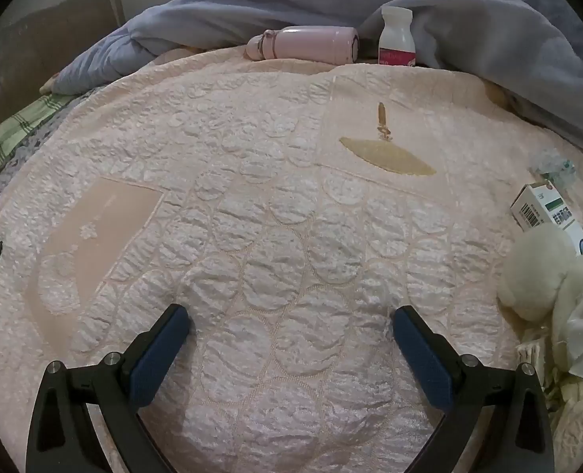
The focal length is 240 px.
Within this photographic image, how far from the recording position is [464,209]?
0.12 m

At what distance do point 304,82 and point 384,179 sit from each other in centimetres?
14.3

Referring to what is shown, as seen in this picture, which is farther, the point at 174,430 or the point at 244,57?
the point at 244,57

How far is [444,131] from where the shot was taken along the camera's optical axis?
178 mm

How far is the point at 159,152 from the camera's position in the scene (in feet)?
0.53

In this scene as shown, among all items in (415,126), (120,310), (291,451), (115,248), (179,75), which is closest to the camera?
(291,451)

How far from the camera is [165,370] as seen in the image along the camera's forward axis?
69mm

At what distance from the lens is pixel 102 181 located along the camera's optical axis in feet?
0.49

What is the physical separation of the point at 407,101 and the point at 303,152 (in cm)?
14.7

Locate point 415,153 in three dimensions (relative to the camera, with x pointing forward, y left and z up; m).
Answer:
(0.160, -0.094, 0.063)

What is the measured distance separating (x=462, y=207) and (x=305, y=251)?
10.6 centimetres

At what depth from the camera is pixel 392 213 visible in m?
0.12

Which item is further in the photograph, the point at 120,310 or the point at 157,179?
the point at 157,179

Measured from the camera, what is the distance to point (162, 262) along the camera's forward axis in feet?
0.35

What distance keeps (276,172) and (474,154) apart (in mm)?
173

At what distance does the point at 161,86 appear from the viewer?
247 mm

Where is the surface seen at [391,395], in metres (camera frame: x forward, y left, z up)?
(0.071, -0.037, -0.059)

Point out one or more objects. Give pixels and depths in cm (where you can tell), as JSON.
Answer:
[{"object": "white pill bottle", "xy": [396, 35]}, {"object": "cream plush toy", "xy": [540, 277]}, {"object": "grey-blue blanket", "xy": [473, 43]}, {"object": "pink flask", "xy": [306, 42], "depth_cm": 23.7}, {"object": "white carton", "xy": [548, 213]}, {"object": "clear wrapper", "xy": [552, 166]}]
